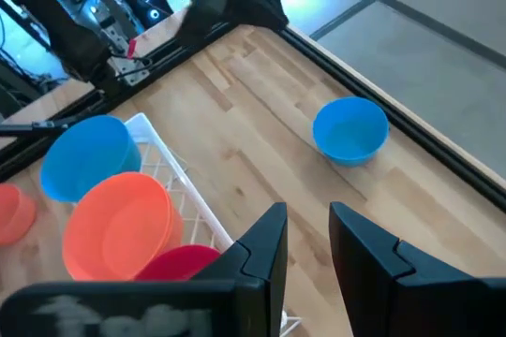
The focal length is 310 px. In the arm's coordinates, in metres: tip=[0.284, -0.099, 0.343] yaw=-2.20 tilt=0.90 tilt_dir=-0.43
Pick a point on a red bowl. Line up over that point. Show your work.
Red bowl: at (181, 262)
Spot straight below the gripper: (356, 306)
Error right in the picture ≈ -0.155 m
Error up in the picture ≈ 0.027 m
Picture right, in the arm's axes = (cos(yaw), sin(yaw)) = (cos(-2.20), sin(-2.20)) = (-0.589, -0.808)
Picture up, in the arm's axes = (-sin(yaw), cos(yaw)) = (0.808, -0.589)
Move = error right × picture right + error up × picture up = -0.155 × (-0.589, -0.808) + 0.027 × (0.808, -0.589) = (0.113, 0.109) m
Target = tip + move = (0.284, -0.099) + (0.113, 0.109) = (0.397, 0.010) m
Length of the move = √(0.113² + 0.109²) = 0.157 m
Lined up before moving (within 0.02 m)? 0.157 ≥ 0.02, so no
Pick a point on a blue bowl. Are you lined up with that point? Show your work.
Blue bowl: at (349, 127)
Spot straight below the gripper: (356, 306)
Error right in the picture ≈ 0.020 m (measured in the arm's xy plane; from this camera angle, the point appears left of the landing spot)
Error up in the picture ≈ 0.280 m
Picture right, in the arm's axes = (cos(yaw), sin(yaw)) = (cos(-2.20), sin(-2.20)) = (-0.589, -0.808)
Picture up, in the arm's axes = (-sin(yaw), cos(yaw)) = (0.808, -0.589)
Move = error right × picture right + error up × picture up = 0.020 × (-0.589, -0.808) + 0.280 × (0.808, -0.589) = (0.214, -0.181) m
Target = tip + move = (0.284, -0.099) + (0.214, -0.181) = (0.498, -0.280) m
Length of the move = √(0.214² + (-0.181)²) = 0.280 m
Lined up (within 0.02 m)? 0.280 ≥ 0.02, so no
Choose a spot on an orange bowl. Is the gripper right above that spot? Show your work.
Orange bowl: at (125, 223)
Spot straight below the gripper: (356, 306)
Error right in the picture ≈ -0.248 m
Error up in the picture ≈ 0.079 m
Picture right, in the arm's axes = (cos(yaw), sin(yaw)) = (cos(-2.20), sin(-2.20)) = (-0.589, -0.808)
Picture up, in the arm's axes = (-sin(yaw), cos(yaw)) = (0.808, -0.589)
Move = error right × picture right + error up × picture up = -0.248 × (-0.589, -0.808) + 0.079 × (0.808, -0.589) = (0.210, 0.154) m
Target = tip + move = (0.284, -0.099) + (0.210, 0.154) = (0.494, 0.055) m
Length of the move = √(0.210² + 0.154²) = 0.260 m
Lined up (within 0.02 m)? 0.260 ≥ 0.02, so no
